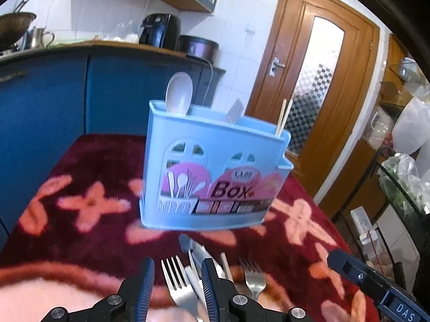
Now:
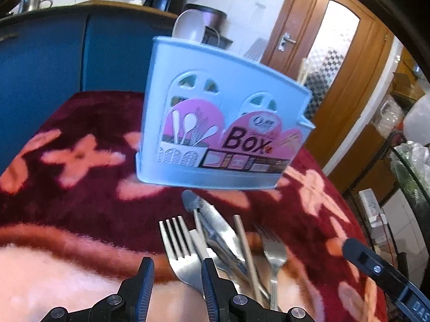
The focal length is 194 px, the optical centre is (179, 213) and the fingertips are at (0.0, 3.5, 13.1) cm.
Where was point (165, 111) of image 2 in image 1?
[162, 171]
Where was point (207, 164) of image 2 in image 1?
[198, 211]
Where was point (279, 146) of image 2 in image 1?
[260, 189]
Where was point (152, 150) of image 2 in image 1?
[153, 202]
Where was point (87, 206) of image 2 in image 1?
[103, 248]
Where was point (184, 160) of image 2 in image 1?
[180, 209]
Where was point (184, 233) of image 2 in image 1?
[180, 269]
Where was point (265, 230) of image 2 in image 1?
[248, 263]
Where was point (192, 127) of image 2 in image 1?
[184, 184]
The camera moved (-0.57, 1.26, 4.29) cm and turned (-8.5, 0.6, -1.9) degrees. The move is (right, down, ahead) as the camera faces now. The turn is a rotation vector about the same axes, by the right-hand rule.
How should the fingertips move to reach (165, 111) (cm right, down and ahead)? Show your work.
Match in image 1: (162, 171)
Lens distortion: too large to triangulate
Depth ≈ 13.8 cm
Right of the camera ≈ -1.1 cm
Down from the camera ≈ -8.1 cm
From the fingertips = (right, down, depth) − fingertips = (-1.1, -8.1, 13.8) − (0.0, 3.5, 13.1) = (-1.1, -11.6, 0.7) cm
Between the fingers? no
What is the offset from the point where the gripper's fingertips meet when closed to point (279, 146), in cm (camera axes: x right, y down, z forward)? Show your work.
Match in image 1: (260, 189)
Lens distortion: too large to triangulate
Depth ≈ 18.2 cm
Right of the camera ≈ 10.9 cm
Down from the camera ≈ -7.3 cm
From the fingertips = (right, down, depth) − fingertips = (10.9, -7.3, 18.2) − (0.0, 3.5, 13.1) = (10.9, -10.8, 5.1) cm
Between the fingers? no
